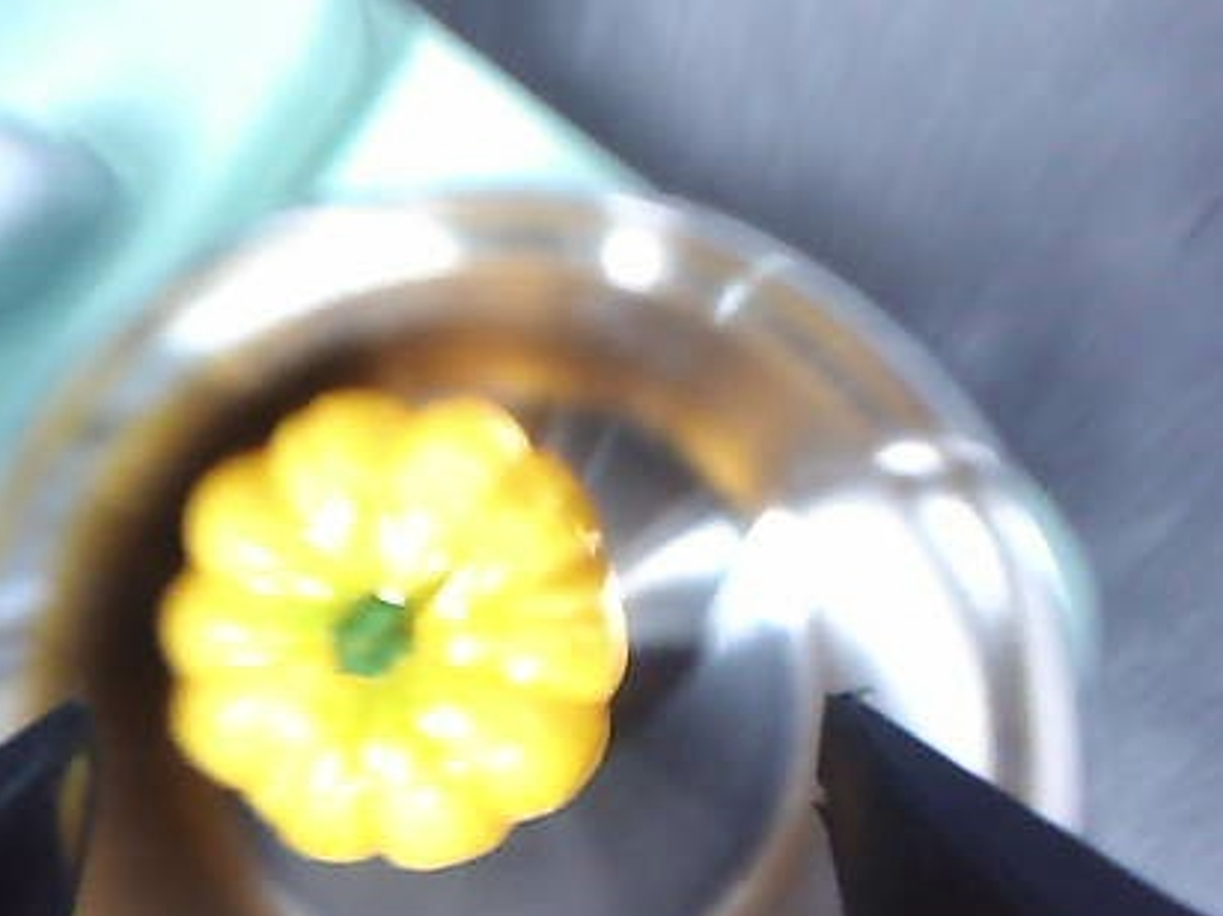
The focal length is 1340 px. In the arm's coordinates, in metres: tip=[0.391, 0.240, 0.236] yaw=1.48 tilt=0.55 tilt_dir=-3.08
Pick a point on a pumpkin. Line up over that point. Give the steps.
Pumpkin: at (391, 661)
Going straight down, the gripper lands at: (504, 707)
Offset right in the picture ≈ -0.018 m
Offset up in the picture ≈ 0.007 m
Picture right, in the arm's axes = (cos(yaw), sin(yaw)) = (cos(1.48), sin(1.48)) = (0.091, 0.996)
Picture up, in the arm's axes = (-sin(yaw), cos(yaw)) = (-0.996, 0.091)
Move = offset right × picture right + offset up × picture up = -0.018 × (0.091, 0.996) + 0.007 × (-0.996, 0.091) = (-0.009, -0.017) m
Target = tip + move = (0.391, 0.240) + (-0.009, -0.017) = (0.382, 0.223) m
Distance to move = √((-0.009)² + (-0.017)²) = 0.019 m
Lined up before the move (within 0.02 m)? 0.019 < 0.02, so yes
